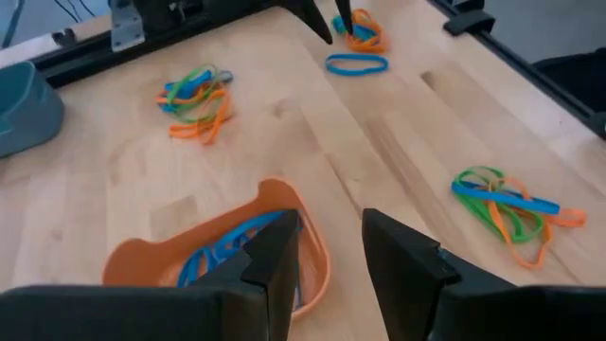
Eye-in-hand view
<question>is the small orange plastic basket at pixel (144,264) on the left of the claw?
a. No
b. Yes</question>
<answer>b. Yes</answer>
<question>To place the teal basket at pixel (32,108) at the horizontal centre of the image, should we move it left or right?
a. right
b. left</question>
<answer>a. right</answer>
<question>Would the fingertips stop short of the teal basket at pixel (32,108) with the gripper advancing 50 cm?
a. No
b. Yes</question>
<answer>a. No</answer>
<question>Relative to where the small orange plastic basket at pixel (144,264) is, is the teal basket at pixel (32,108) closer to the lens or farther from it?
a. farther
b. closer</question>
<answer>a. farther</answer>
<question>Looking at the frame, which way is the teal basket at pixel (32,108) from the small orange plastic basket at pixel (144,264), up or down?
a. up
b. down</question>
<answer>a. up</answer>
